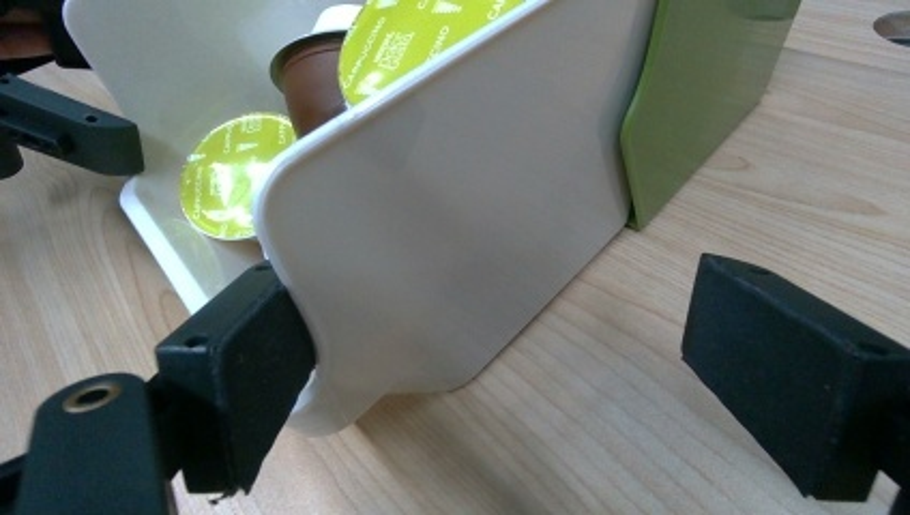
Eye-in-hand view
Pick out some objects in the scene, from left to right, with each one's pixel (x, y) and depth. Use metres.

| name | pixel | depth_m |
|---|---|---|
| coffee capsule | [222, 177] | 0.171 |
| coffee capsule | [305, 69] | 0.141 |
| coffee capsule | [387, 39] | 0.120 |
| white plastic bin | [419, 228] | 0.100 |

